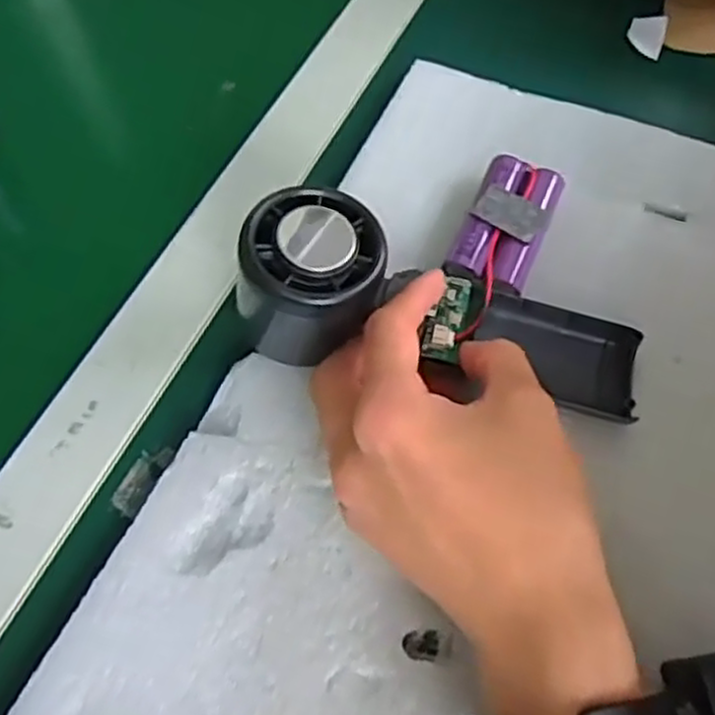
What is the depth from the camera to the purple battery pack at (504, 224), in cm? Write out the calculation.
Opposite edges: (545, 167), (489, 295)
Physical size parallel to the image plane ≈ 6.3 cm
Size in pixels = sqrt((545 - 489)^2 + (295 - 167)^2) = 140 px
Focal length ≈ 760 px
Depth = focal length * physical size / size in pixels = 760 * 6.3 / 140 = 34.2 cm
